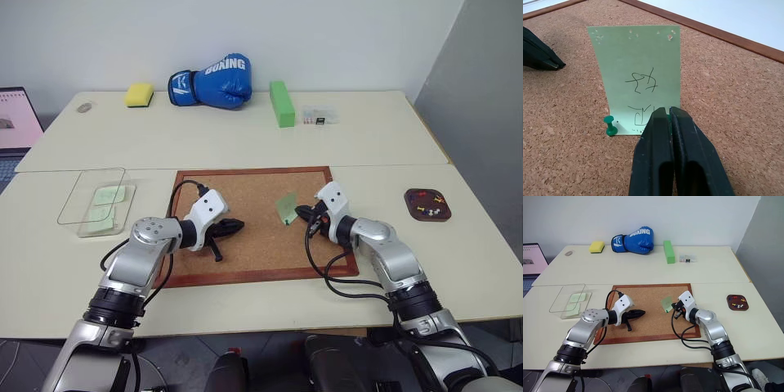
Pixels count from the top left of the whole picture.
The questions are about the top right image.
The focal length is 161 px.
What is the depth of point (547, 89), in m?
0.14
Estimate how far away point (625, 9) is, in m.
0.25
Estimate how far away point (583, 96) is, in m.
0.13
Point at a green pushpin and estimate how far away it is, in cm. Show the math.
Position in the image: (609, 126)
Edge pixels: (606, 115), (613, 135)
Size in pixels = sqrt((613 - 606)**2 + (135 - 115)**2) = 21 px
Real size ~ 1.4 cm
Depth = focal length * real size / size in pixels = 161 * 1.4 / 21 = 10.7 cm
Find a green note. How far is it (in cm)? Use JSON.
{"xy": [638, 78], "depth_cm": 10.3}
